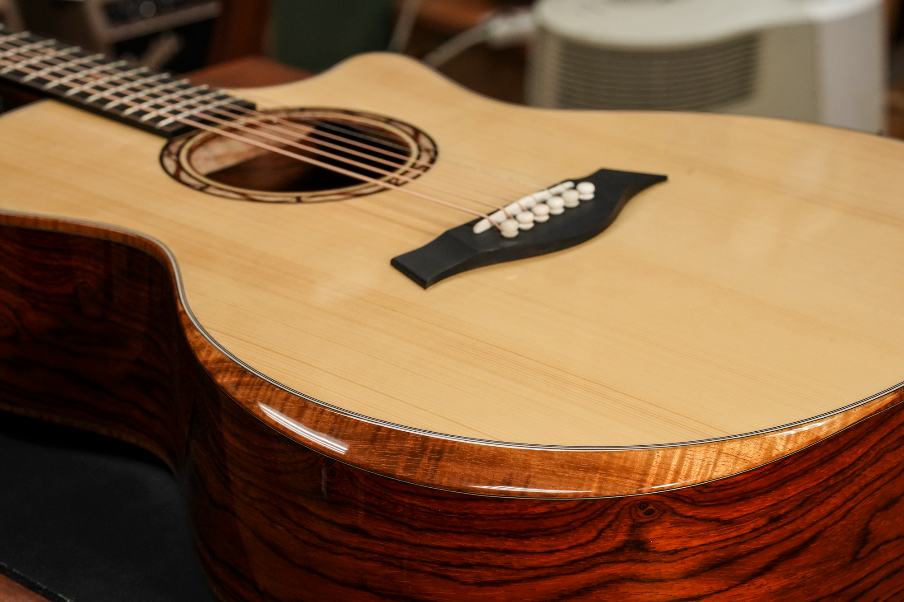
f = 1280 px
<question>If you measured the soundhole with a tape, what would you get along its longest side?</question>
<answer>~13.2 cm</answer>
